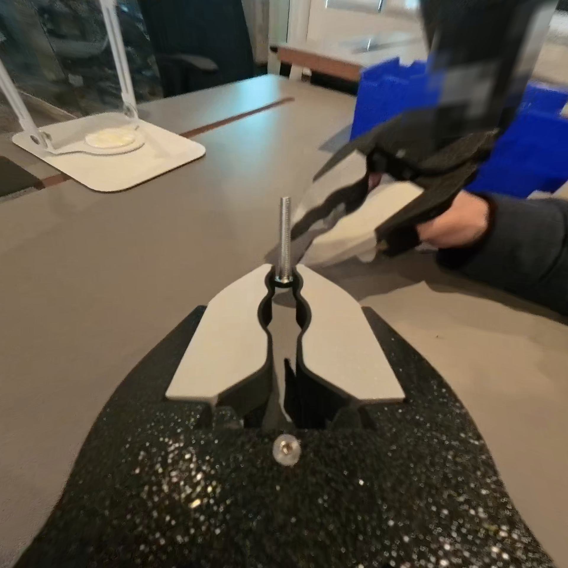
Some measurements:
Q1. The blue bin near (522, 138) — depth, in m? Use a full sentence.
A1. From the look of it, the blue bin near (522, 138) is 0.289 m from the camera.

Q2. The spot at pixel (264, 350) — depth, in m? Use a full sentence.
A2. From the look of it, the spot at pixel (264, 350) is 0.077 m from the camera.

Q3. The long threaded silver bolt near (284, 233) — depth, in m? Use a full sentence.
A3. From the look of it, the long threaded silver bolt near (284, 233) is 0.115 m from the camera.

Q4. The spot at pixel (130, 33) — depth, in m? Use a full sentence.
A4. From the look of it, the spot at pixel (130, 33) is 2.406 m from the camera.

